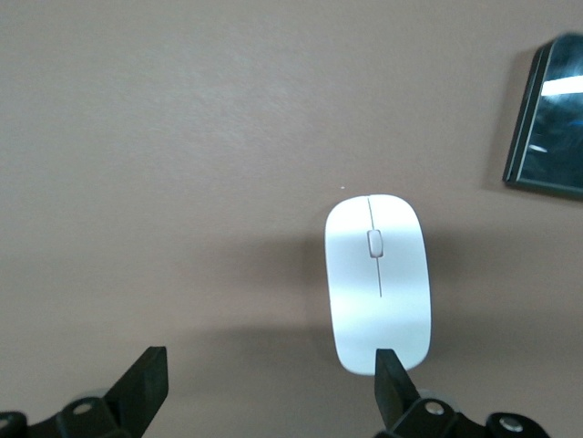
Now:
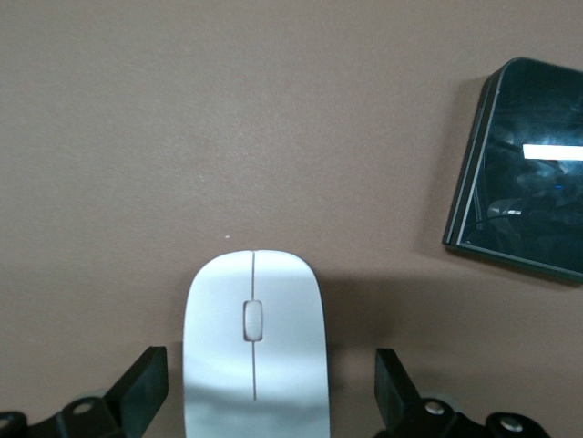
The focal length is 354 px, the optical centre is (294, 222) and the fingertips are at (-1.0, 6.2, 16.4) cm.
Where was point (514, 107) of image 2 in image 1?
[561, 72]
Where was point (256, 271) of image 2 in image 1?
[372, 210]
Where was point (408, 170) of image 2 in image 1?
[476, 126]
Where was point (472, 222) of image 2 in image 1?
[528, 162]
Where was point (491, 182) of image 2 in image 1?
[542, 132]
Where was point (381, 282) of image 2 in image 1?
[456, 216]
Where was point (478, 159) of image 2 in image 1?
[533, 114]
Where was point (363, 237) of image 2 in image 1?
[443, 180]
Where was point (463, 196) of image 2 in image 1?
[520, 143]
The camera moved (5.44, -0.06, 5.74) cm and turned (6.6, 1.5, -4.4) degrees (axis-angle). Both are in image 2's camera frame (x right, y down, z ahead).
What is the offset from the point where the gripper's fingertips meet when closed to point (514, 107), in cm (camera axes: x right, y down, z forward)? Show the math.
Same point in image 1: (561, 72)
Lens distortion: small
Corrected for the turn = (561, 72) rotated by (-6.6, -1.5, 4.4) degrees = (546, 139)
Shift in x = 546 - 514 = 32 px
Pixels from centre = 546 - 294 = 252 px
Depth = (focal length · move right - pixels from centre · move ahead) / shift = (354 · 5.44 - 252 · 5.74) / 32 = (1925.76 - 1446.48) / 32 = 479.28 / 32 = 15.0 cm
Right of the camera = (x - centre x) · depth / focal length = (514 - 294) · 15.0 / 354 = 9.3 cm
Down from the camera = (y - centre y) · depth / focal length = (107 - 222) · 15.0 / 354 = -4.9 cm
From the fingertips = (right, down, depth) - fingertips = (9.3, -4.9, 15.0) - (-1.0, 6.2, 16.4) = (10.3, -11.1, -1.4) cm
Is that point where the fingertips would close? no
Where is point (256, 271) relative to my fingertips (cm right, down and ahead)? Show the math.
Same point in image 1: (372, 210)
Lens distortion: small
Corrected for the turn = (372, 210) rotated by (-6.6, -1.5, 4.4) degrees = (362, 256)
Shift in x = 362 - 256 = 106 px
Pixels from centre = 362 - 294 = 68 px
Depth = (focal length · move right - pixels from centre · move ahead) / shift = (354 · 5.44 - 68 · 5.74) / 106 = (1925.76 - 390.32) / 106 = 1535.44 / 106 = 14.5 cm
Right of the camera = (x - centre x) · depth / focal length = (256 - 294) · 14.5 / 354 = -1.6 cm
Down from the camera = (y - centre y) · depth / focal length = (271 - 222) · 14.5 / 354 = 2.0 cm
From the fingertips = (right, down, depth) - fingertips = (-1.6, 2.0, 14.5) - (-1.0, 6.2, 16.4) = (-0.6, -4.2, -1.9) cm
Is that point where the fingertips would close? no
